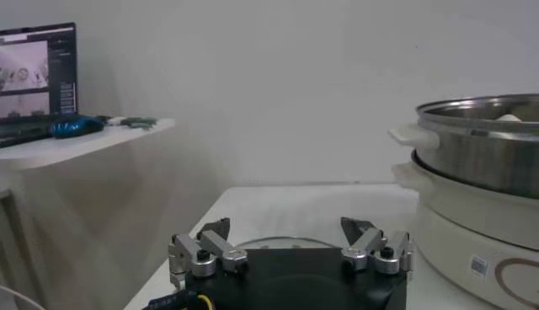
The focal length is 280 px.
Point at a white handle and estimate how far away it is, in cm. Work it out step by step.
Pixel: (410, 135)
Edge pixels: (389, 130), (439, 141)
Size in the image = sqrt((439 - 389)^2 + (141 - 130)^2) = 51 px
Physical size ≈ 7.0 cm
Depth = focal length * physical size / size in the image = 280 * 7.0 / 51 = 38.4 cm
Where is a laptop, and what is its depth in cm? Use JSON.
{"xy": [38, 49], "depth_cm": 70.0}
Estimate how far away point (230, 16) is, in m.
0.68
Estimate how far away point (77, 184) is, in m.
0.89
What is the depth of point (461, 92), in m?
0.63
